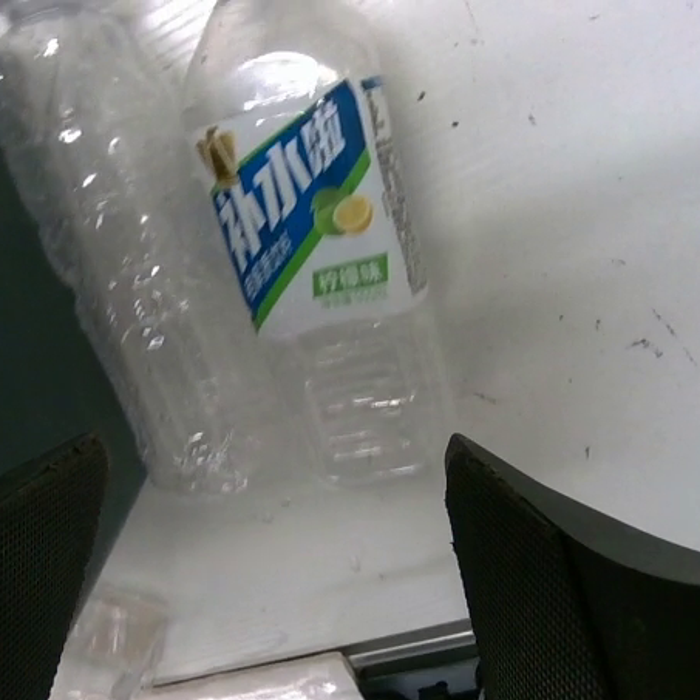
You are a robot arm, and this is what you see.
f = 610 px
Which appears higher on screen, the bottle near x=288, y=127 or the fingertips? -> the bottle near x=288, y=127
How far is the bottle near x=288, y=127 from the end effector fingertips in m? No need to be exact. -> 0.09 meters
